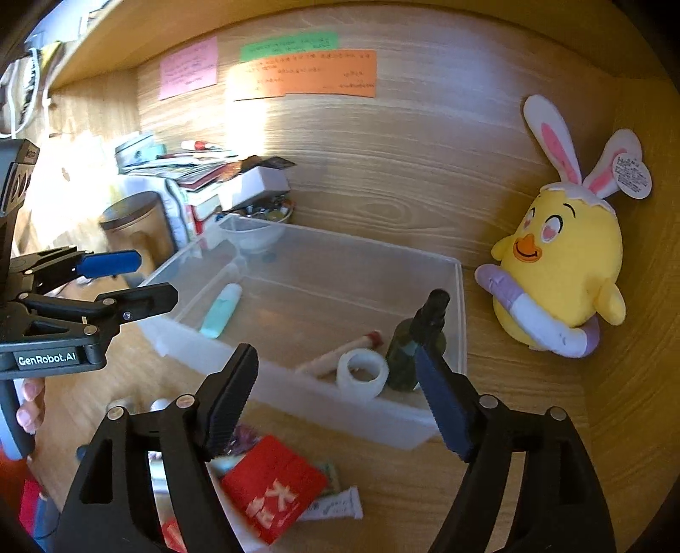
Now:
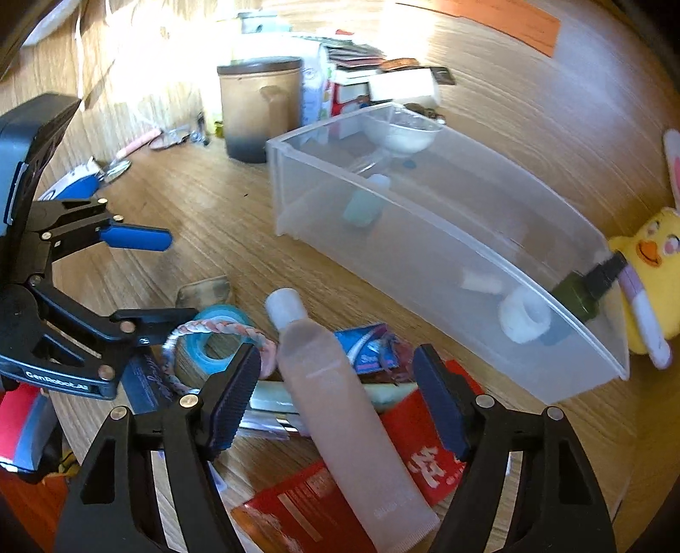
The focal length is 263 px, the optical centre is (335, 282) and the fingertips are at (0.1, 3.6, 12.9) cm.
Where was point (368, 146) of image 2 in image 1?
[233, 251]
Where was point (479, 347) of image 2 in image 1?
[321, 418]
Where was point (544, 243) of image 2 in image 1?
[397, 292]
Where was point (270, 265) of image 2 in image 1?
[158, 382]
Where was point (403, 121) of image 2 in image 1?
[246, 225]
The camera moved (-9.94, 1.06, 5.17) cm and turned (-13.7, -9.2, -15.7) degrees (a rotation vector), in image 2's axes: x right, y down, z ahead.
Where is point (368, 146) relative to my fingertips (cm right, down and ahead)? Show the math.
Match in image 1: (233, 251)
Lens distortion: too large to triangulate
Depth ≈ 22.7 cm
Right of the camera ≈ 3.2 cm
Down from the camera ≈ -13.1 cm
Offset = (right, down, depth) - fingertips = (3.2, -13.1, 22.7) - (0.1, 3.6, 12.9) = (3.1, -16.7, 9.8) cm
Between the fingers? no
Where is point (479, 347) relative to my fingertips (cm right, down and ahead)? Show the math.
Match in image 1: (321, 418)
Lens distortion: too large to triangulate
Depth ≈ 14.6 cm
Right of the camera ≈ 9.2 cm
Down from the camera ≈ 4.1 cm
Offset = (right, down, depth) - fingertips = (9.2, 4.1, 14.6) - (0.1, 3.6, 12.9) = (9.1, 0.5, 1.7) cm
Between the fingers? no
